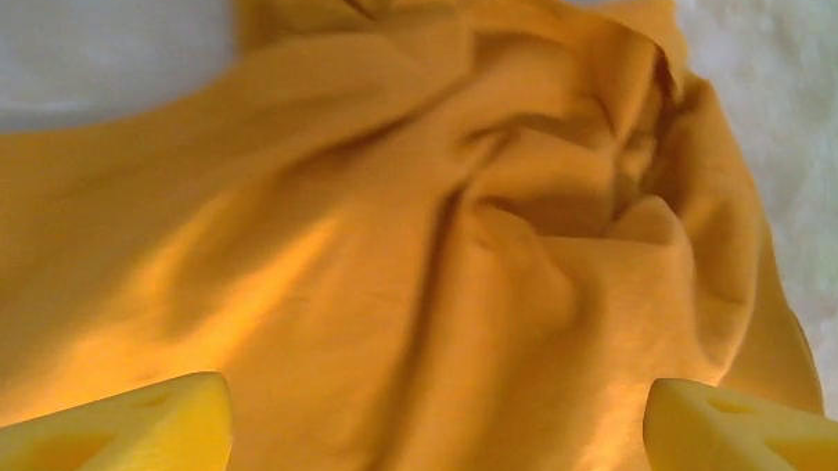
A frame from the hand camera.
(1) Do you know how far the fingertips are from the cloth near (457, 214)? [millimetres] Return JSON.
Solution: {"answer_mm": 111}
